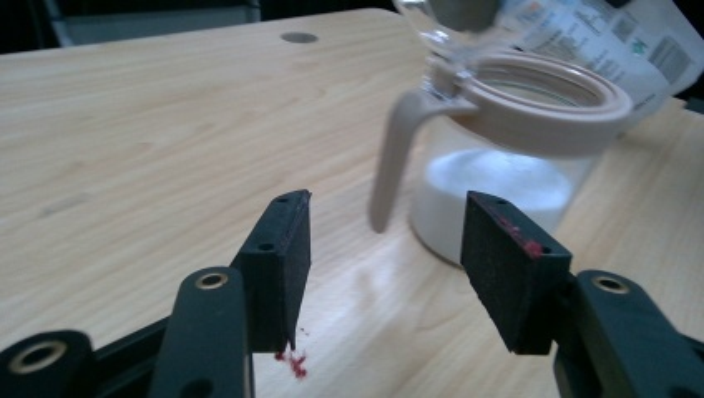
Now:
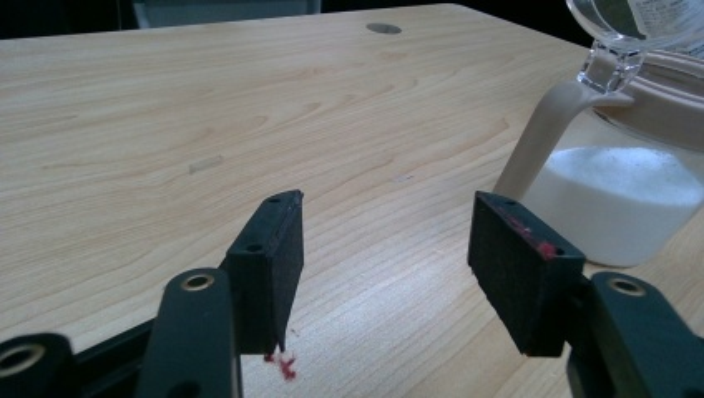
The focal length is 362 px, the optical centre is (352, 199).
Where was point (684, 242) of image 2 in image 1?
[573, 239]
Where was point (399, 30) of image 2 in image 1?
[315, 39]
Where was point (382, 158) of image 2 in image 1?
[271, 179]
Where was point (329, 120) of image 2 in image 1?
[220, 141]
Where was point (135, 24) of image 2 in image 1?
[56, 43]
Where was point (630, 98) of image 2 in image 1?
[474, 106]
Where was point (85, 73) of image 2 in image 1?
out of view
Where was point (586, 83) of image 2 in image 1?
[430, 92]
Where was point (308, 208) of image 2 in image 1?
[175, 244]
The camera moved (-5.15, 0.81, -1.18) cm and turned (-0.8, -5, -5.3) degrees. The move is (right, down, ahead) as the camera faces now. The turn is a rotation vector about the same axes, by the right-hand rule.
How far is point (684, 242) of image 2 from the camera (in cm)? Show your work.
Same point in image 1: (573, 239)
Lens distortion: small
Without the rotation = (573, 239) rotated by (0.8, 5, 5.3) degrees = (614, 259)
Disparity in x = 614 − 684 = -70 px
Pixels from centre = 614 − 352 = 262 px
Depth = (focal length × move right − pixels from centre × move ahead) / disparity = (362 × (-5.15) − 262 × (-1.18)) / (-70) = (-1864.3 − (-309.16)) / (-70) = -1555.14 / (-70) = 22.2 cm
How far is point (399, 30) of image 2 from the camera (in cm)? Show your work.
Same point in image 1: (315, 39)
Lens distortion: small
Without the rotation = (315, 39) rotated by (0.8, 5, 5.3) degrees = (362, 32)
Disparity in x = 362 − 399 = -37 px
Pixels from centre = 362 − 352 = 10 px
Depth = (focal length × move right − pixels from centre × move ahead) / disparity = (362 × (-5.15) − 10 × (-1.18)) / (-37) = (-1864.3 − (-11.8)) / (-37) = -1852.5 / (-37) = 50.1 cm
